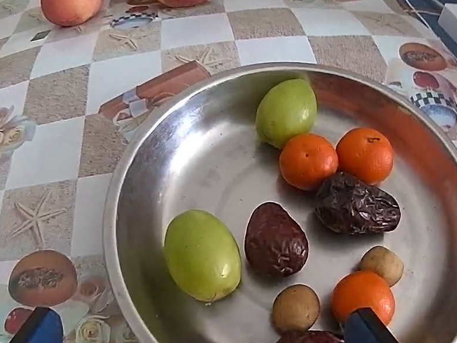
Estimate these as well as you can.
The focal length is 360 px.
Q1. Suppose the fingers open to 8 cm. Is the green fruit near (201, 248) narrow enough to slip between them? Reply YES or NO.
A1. YES

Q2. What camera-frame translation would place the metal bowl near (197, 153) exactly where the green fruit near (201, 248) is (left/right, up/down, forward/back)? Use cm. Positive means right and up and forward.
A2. [+0.2, -5.7, -6.3]

